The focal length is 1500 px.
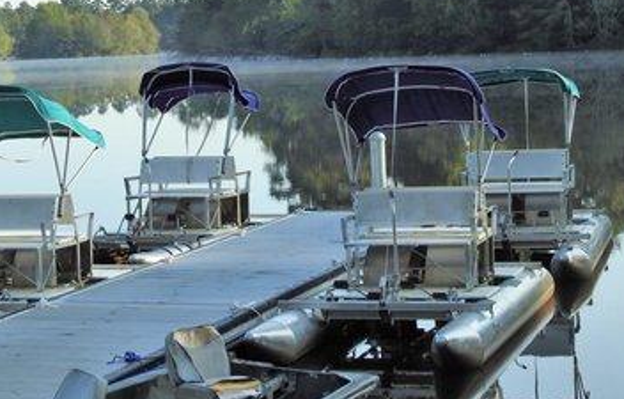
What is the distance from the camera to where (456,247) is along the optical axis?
1551 centimetres

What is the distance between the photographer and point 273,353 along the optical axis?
13556mm

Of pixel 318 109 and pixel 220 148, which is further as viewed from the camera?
pixel 318 109

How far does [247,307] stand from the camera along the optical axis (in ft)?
49.6

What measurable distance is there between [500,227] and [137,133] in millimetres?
32598

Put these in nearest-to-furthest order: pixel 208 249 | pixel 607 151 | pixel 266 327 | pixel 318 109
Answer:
pixel 266 327, pixel 208 249, pixel 607 151, pixel 318 109

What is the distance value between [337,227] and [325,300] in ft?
23.2

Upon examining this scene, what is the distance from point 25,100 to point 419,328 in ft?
17.9

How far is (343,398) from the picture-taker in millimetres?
10994

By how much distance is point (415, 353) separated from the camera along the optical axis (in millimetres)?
15254

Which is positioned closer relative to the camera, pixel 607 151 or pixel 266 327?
pixel 266 327

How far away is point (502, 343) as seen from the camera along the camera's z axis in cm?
1469

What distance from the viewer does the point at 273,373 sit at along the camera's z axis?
11.6 metres

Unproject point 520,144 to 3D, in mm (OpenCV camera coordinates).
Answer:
(5195, -1376, 37598)

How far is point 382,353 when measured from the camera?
15.4 m

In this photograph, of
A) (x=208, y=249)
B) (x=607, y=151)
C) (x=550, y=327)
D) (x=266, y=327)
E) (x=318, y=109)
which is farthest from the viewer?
(x=318, y=109)

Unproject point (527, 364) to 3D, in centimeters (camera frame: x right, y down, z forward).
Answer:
(210, 161, 1477)

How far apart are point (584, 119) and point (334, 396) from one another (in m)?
34.7

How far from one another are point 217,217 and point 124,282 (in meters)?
4.53

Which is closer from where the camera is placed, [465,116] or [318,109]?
[465,116]

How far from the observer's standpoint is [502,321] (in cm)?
1464

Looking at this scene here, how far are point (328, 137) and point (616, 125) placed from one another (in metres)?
8.51

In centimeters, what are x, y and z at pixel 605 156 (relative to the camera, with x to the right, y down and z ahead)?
(667, -97, 3439)
